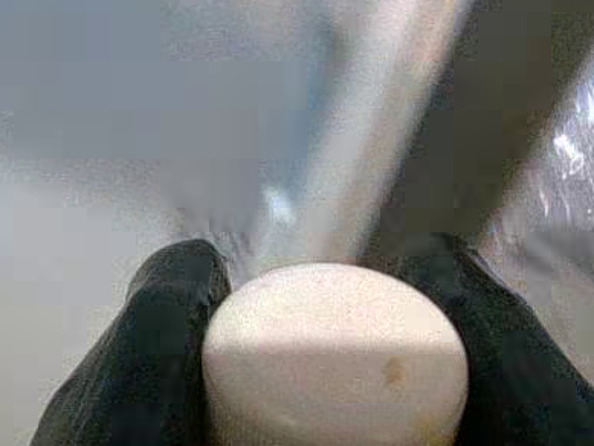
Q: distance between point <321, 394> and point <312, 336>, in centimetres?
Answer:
0.7
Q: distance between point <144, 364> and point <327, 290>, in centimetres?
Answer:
2.3
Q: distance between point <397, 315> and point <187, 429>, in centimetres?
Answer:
2.6
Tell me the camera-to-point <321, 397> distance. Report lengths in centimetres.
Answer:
6.2
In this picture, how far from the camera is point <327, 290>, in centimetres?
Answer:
7.2
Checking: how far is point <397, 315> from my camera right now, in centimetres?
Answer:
7.0
